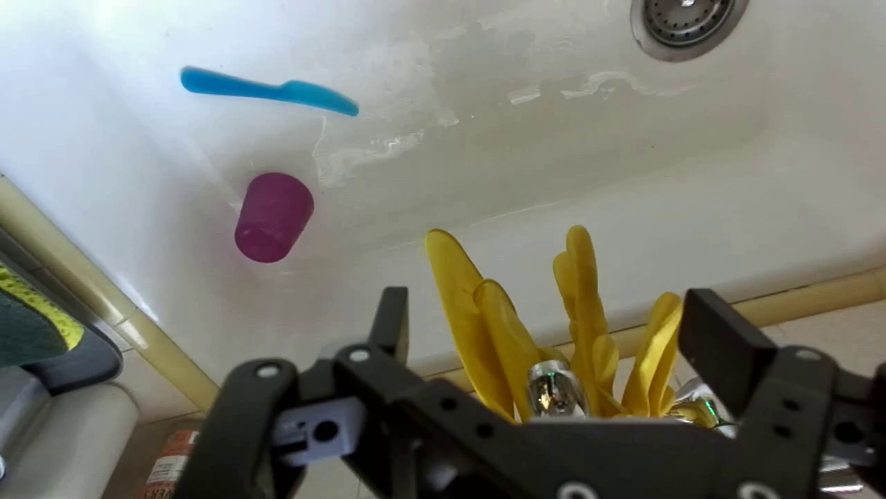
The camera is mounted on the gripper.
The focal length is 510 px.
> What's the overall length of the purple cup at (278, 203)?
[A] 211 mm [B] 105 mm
[B]
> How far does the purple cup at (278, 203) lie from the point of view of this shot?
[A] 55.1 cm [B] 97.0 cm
[A]
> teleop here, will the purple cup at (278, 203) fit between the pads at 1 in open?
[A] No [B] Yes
[A]
